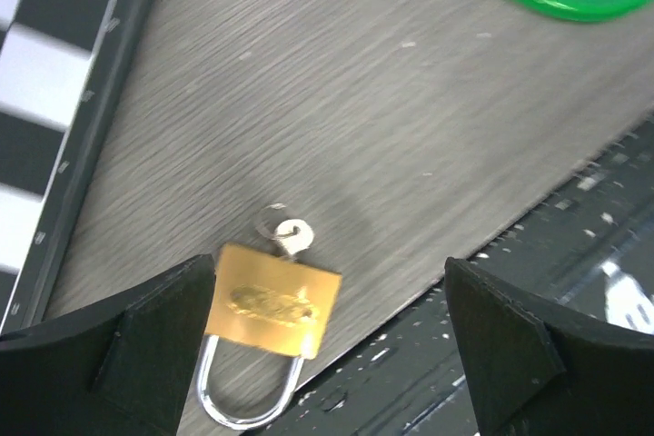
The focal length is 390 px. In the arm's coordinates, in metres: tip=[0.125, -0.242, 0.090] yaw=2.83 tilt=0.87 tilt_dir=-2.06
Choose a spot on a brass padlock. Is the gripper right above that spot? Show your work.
Brass padlock: at (272, 310)
Where the gripper would land: (302, 248)
Offset right in the image: about -0.018 m
Offset up in the image: about -0.031 m
Image right, in the arm's axes = (cos(yaw), sin(yaw)) = (cos(2.83), sin(2.83)) = (-0.952, 0.307)
Image up, in the arm's axes = (-sin(yaw), cos(yaw)) = (-0.307, -0.952)
Move = offset right * image right + offset up * image up = -0.018 * (-0.952, 0.307) + (-0.031) * (-0.307, -0.952) = (0.027, 0.024) m
Target = tip + move = (0.125, -0.242) + (0.027, 0.024) = (0.152, -0.218) m
Length of the move = sqrt(0.027^2 + 0.024^2) = 0.036 m
Lined up (within 0.02 m)? 0.036 >= 0.02, so no
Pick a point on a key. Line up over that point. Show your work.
Key: at (292, 234)
Where the gripper would land: (302, 248)
Offset right in the image: about -0.006 m
Offset up in the image: about 0.009 m
Image right, in the arm's axes = (cos(yaw), sin(yaw)) = (cos(2.83), sin(2.83)) = (-0.952, 0.307)
Image up, in the arm's axes = (-sin(yaw), cos(yaw)) = (-0.307, -0.952)
Move = offset right * image right + offset up * image up = -0.006 * (-0.952, 0.307) + 0.009 * (-0.307, -0.952) = (0.003, -0.010) m
Target = tip + move = (0.125, -0.242) + (0.003, -0.010) = (0.128, -0.252) m
Length of the move = sqrt(0.003^2 + (-0.010)^2) = 0.010 m
Lined up to begin with (within 0.02 m)? 0.010 < 0.02, so yes
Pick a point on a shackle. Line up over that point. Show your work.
Shackle: at (219, 415)
Where the gripper would land: (302, 248)
Offset right in the image: about -0.047 m
Offset up in the image: about -0.094 m
Image right, in the arm's axes = (cos(yaw), sin(yaw)) = (cos(2.83), sin(2.83)) = (-0.952, 0.307)
Image up, in the arm's axes = (-sin(yaw), cos(yaw)) = (-0.307, -0.952)
Move = offset right * image right + offset up * image up = -0.047 * (-0.952, 0.307) + (-0.094) * (-0.307, -0.952) = (0.074, 0.075) m
Target = tip + move = (0.125, -0.242) + (0.074, 0.075) = (0.199, -0.167) m
Length of the move = sqrt(0.074^2 + 0.075^2) = 0.105 m
Lined up to begin with (within 0.02 m)? 0.105 >= 0.02, so no
